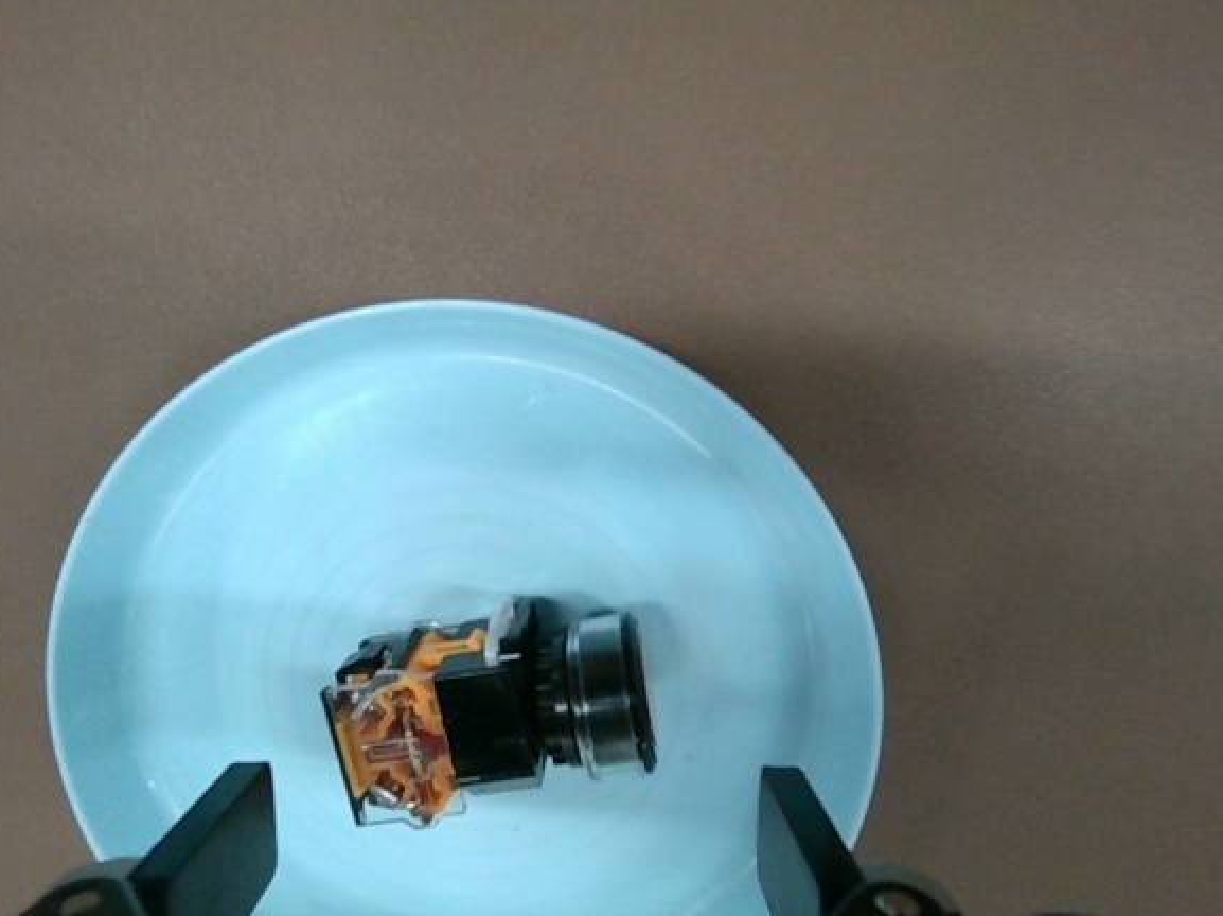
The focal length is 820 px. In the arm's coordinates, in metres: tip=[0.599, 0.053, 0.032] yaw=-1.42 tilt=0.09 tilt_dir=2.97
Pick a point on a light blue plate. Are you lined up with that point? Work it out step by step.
Light blue plate: at (395, 465)
Where the gripper would land: (520, 792)
Gap right in the picture ≈ -0.028 m
Gap up in the picture ≈ 0.066 m
Picture right, in the arm's axes = (cos(yaw), sin(yaw)) = (cos(-1.42), sin(-1.42)) = (0.150, -0.989)
Picture up, in the arm's axes = (-sin(yaw), cos(yaw)) = (0.989, 0.150)
Move = gap right * picture right + gap up * picture up = -0.028 * (0.150, -0.989) + 0.066 * (0.989, 0.150) = (0.061, 0.038) m
Goal = tip + move = (0.599, 0.053) + (0.061, 0.038) = (0.660, 0.091) m
Length of the move = sqrt(0.061^2 + 0.038^2) = 0.072 m
Lined up (within 0.02 m)? 0.072 >= 0.02, so no
